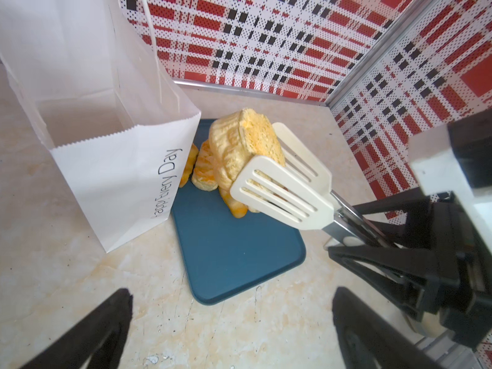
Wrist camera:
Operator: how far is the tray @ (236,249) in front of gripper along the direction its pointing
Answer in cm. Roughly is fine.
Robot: 26
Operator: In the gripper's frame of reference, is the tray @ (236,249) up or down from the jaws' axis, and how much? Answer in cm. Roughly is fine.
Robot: down 21
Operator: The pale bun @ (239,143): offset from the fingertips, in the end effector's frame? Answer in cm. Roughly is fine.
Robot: right 1 / up 4 / forward 10
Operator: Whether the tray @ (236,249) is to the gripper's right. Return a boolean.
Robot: True
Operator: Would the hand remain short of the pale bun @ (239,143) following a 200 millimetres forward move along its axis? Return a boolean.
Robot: False
